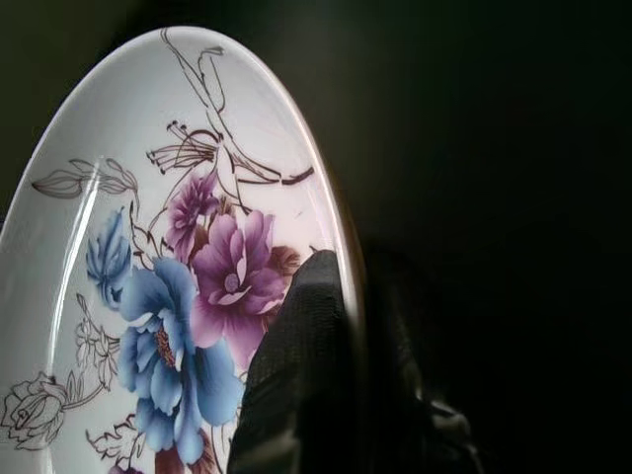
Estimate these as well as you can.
Query: Tell me how far into the scene the plate at (148, 247) sits, measured from the camera. No need to be exact. Answer in a sentence.
Result: From the viewpoint of this photo, the plate at (148, 247) is 17 cm away.
Query: Tell me the distance from the viewpoint to the spot at (191, 41). No need to be exact. Answer in a sentence.
Result: The camera sees the spot at (191, 41) at a depth of 12 cm.
Query: Looking at this photo, what's the depth of the spot at (157, 295)? No need to be exact. Answer in a sentence.
Result: From the lens, the spot at (157, 295) is about 16 cm away.
Query: What's the distance between the spot at (180, 134) and the plate at (148, 247)? No need to be exact. Reply in plain English.
Result: Straight-line distance, the spot at (180, 134) to the plate at (148, 247): 5 cm.
Query: I'd like the distance from the camera to the spot at (78, 109). No need to be exact. Answer in a sentence.
Result: The camera is separated from the spot at (78, 109) by 16 cm.
Query: I want to know how far the spot at (140, 163) is from the camera. No need to be exact. Answer in a sentence.
Result: The spot at (140, 163) lies at roughly 17 cm from the camera.
Query: Of the spot at (320, 332) and the spot at (180, 134), which one is farther from the camera? Answer in a sentence.
Result: Given the spot at (180, 134) and the spot at (320, 332), the farther one from the lens is the spot at (180, 134).
